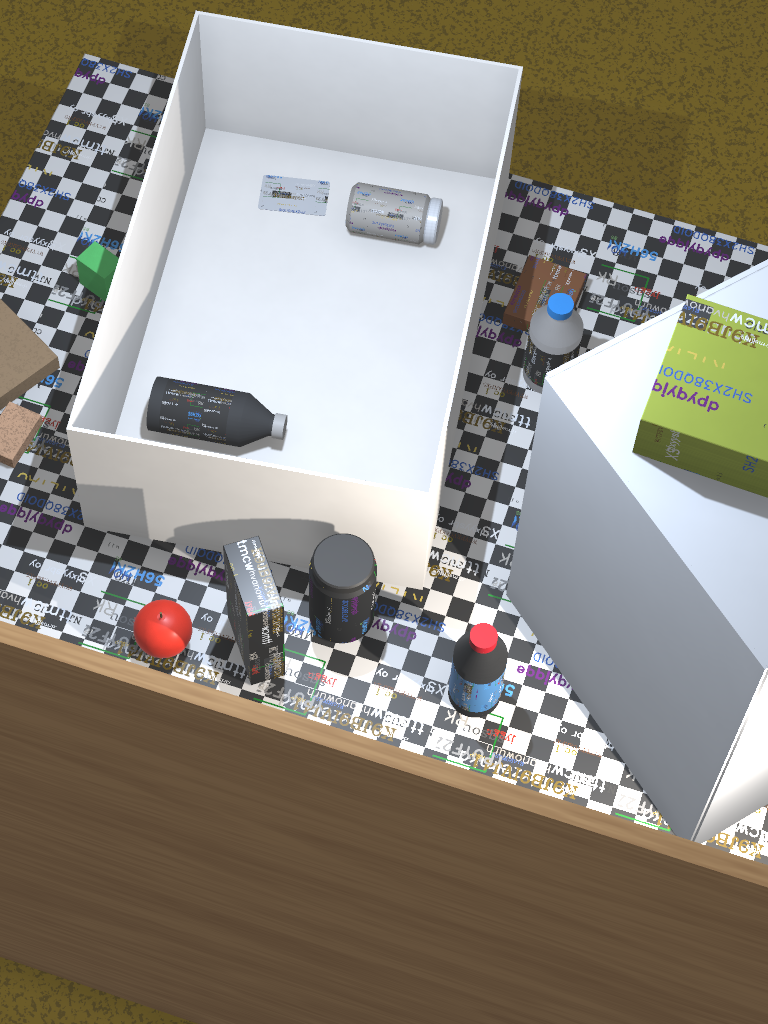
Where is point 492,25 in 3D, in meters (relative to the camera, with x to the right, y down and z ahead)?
(0.187, -0.837, 3.788)

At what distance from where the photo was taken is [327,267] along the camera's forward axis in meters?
2.74

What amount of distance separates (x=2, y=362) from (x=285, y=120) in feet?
1.60

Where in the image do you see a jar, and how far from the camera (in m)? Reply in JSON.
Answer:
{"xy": [393, 214], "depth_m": 2.712}

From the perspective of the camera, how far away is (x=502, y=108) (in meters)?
2.69

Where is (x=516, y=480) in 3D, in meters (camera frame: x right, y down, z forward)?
(0.157, -0.037, 2.604)

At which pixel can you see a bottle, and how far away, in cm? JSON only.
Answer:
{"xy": [551, 339], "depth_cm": 256.7}

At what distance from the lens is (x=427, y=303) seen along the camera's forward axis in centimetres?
271.8

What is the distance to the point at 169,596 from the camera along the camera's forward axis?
251.7 centimetres

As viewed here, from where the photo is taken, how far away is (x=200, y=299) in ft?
8.89

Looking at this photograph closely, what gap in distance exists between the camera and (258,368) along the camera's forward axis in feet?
8.74

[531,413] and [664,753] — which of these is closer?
[664,753]

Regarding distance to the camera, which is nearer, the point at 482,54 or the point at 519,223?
the point at 519,223

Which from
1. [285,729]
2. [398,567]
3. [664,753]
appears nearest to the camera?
[285,729]

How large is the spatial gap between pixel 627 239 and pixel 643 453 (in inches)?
29.92

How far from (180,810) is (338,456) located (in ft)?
1.80

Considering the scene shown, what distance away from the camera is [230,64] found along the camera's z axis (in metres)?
2.72

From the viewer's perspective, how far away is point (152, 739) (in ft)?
6.84

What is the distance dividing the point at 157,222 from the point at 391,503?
1.679 ft
